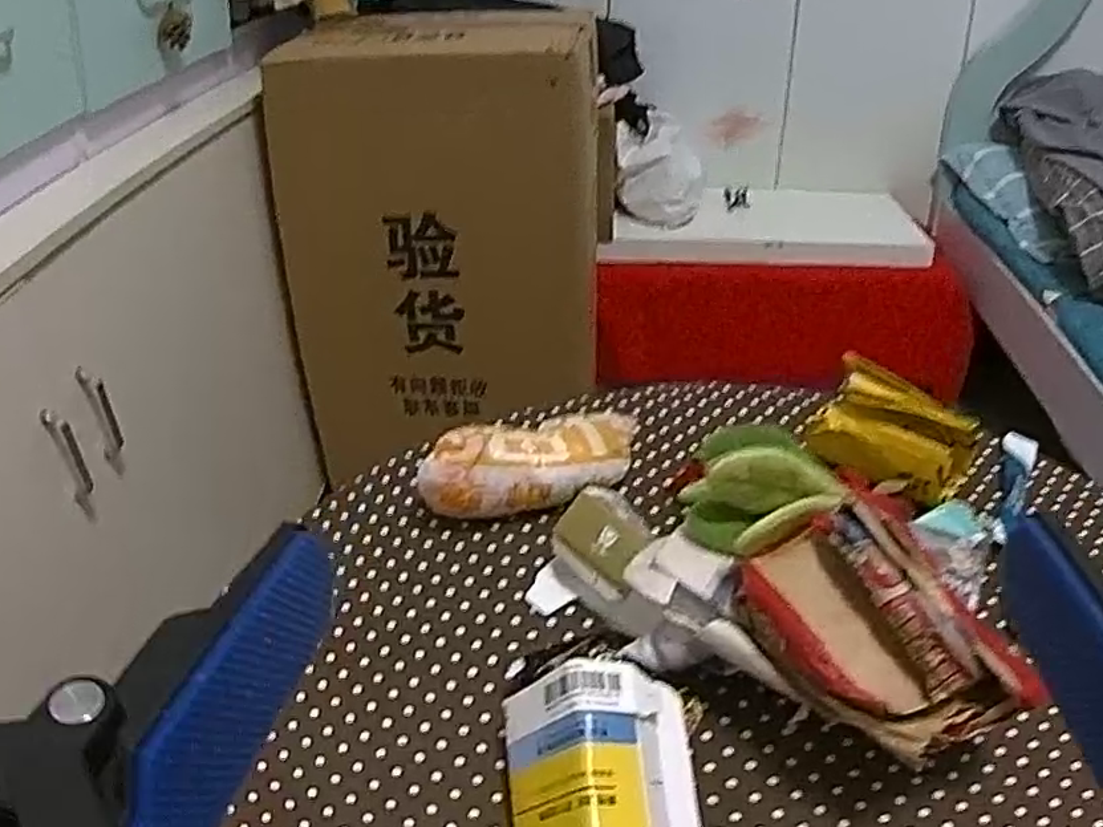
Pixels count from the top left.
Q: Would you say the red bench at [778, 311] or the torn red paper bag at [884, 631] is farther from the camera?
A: The more distant is the red bench.
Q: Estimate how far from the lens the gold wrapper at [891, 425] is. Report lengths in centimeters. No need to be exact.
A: Looks like 45 cm.
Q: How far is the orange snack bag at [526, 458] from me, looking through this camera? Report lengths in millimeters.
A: Somewhere near 417 mm.
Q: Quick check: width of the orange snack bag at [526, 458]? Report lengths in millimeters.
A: About 47 mm.
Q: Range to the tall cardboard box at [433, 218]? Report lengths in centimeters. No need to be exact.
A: The tall cardboard box at [433, 218] sits about 108 cm away.
